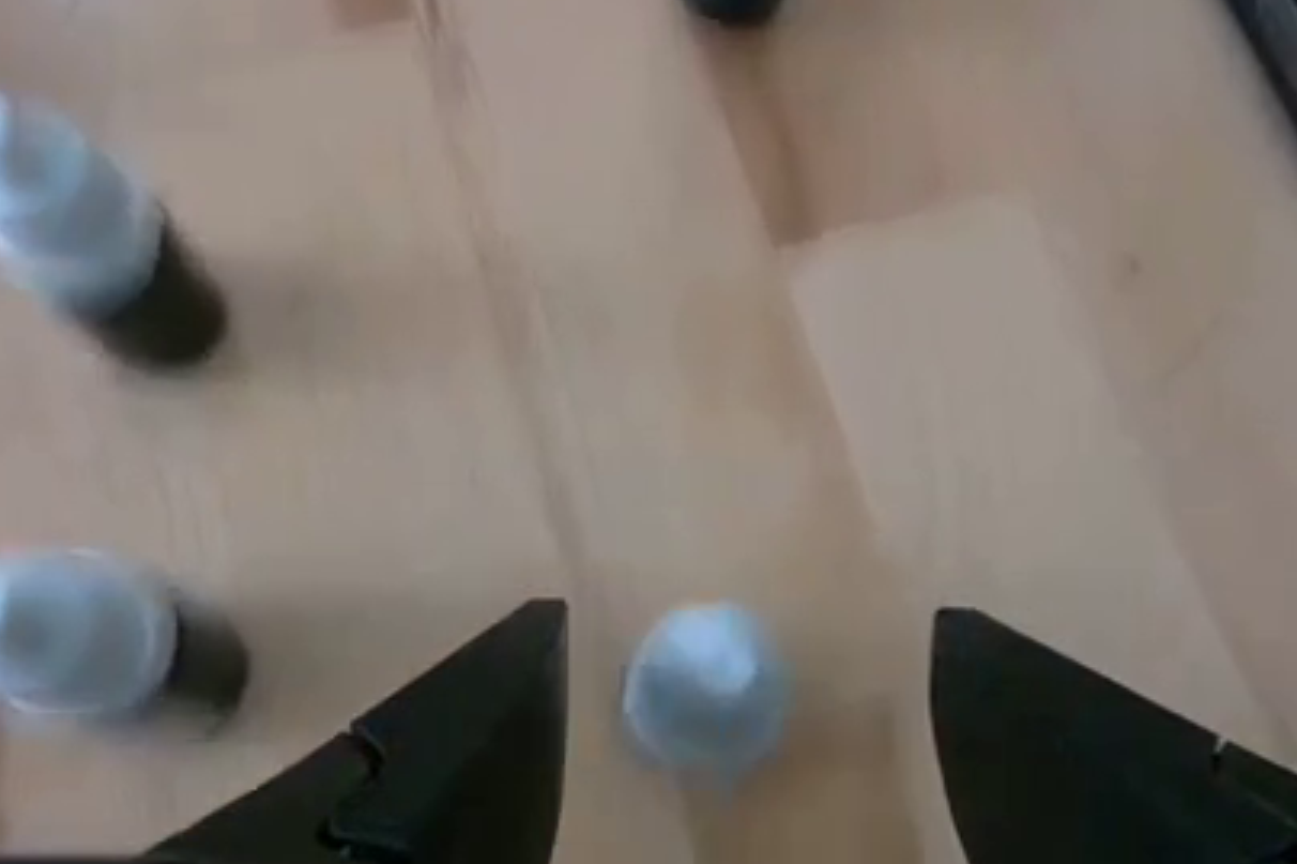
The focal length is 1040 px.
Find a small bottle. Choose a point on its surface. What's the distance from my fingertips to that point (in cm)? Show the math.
Where the fingertips would meet: pixel (772, 659), depth ≈ 11.0 cm
Small bottle: pixel (78, 229), depth ≈ 11.9 cm
Forward = object depth - fingertip depth = 11.9 - 11.0 = 0.9 cm
Right of the fingertips ≈ -7.9 cm
Down from the fingertips ≈ -4.8 cm
Distance = sqrt(forward^2 + right^2 + down^2) = sqrt(0.9^2 + (-7.9)^2 + (-4.8)^2) = 9.3 cm
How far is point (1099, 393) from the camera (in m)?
0.163
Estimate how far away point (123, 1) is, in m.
0.174
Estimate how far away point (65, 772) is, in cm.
13.8
